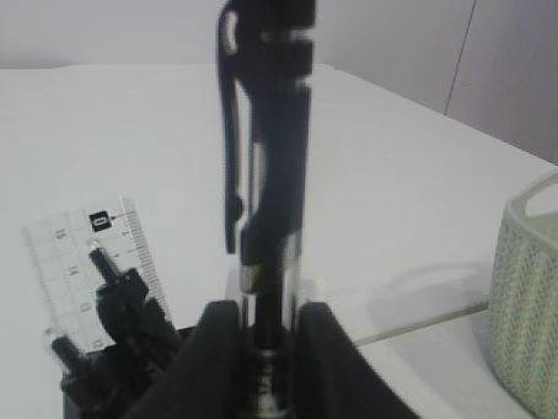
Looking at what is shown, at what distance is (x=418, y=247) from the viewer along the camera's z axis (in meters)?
0.45

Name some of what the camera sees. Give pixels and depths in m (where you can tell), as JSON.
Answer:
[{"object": "clear ruler", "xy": [90, 257]}, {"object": "black pen", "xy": [268, 134], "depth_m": 0.088}]

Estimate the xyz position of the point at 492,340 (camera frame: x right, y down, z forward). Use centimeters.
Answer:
(10.9, 6.7, 32.0)

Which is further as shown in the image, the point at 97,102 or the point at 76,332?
the point at 97,102

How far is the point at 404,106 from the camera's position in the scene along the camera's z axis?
2.619ft

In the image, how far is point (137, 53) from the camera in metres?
0.81

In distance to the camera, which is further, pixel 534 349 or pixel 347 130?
pixel 347 130

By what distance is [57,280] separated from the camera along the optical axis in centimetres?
15.2

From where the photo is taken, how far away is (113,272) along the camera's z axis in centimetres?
15.4

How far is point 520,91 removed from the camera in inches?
48.68

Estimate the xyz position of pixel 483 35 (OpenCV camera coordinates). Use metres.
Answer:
(0.373, -0.319, 1.115)

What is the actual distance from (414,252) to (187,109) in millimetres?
326

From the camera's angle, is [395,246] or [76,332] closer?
[76,332]

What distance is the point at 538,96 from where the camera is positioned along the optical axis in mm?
1273

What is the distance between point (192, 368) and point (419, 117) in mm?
708

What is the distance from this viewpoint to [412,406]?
302 mm

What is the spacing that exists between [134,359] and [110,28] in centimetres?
71.3

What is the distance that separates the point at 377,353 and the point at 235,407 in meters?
0.25
